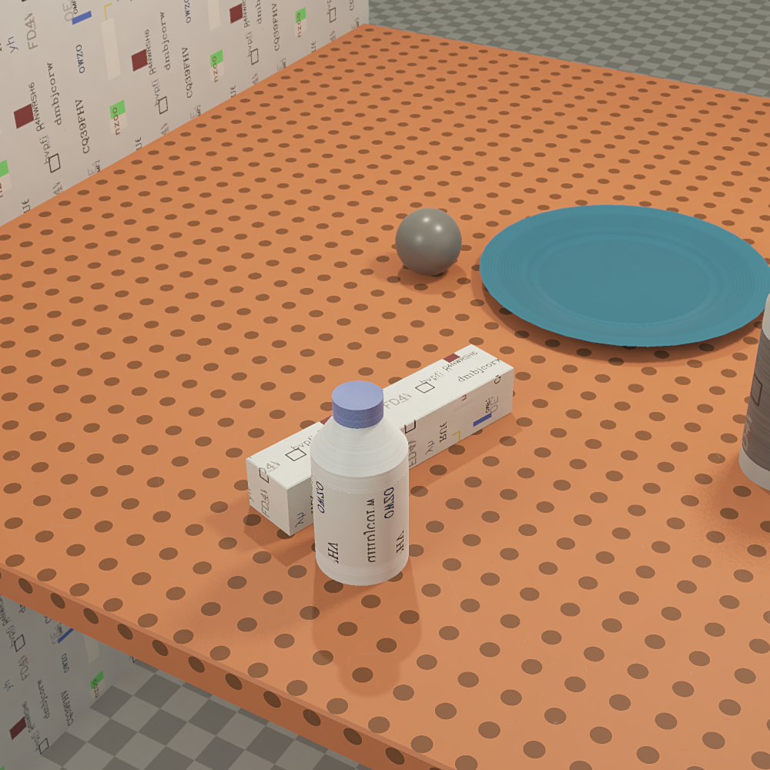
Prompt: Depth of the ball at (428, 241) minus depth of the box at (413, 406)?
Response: 19.2cm.

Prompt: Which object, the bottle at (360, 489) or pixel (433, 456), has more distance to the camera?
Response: Pixel (433, 456).

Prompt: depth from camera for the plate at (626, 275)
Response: 110.5cm.

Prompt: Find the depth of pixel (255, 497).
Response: 85.3cm.

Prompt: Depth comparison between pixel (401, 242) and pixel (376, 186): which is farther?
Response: Pixel (376, 186).

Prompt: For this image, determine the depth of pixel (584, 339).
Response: 100.1cm.

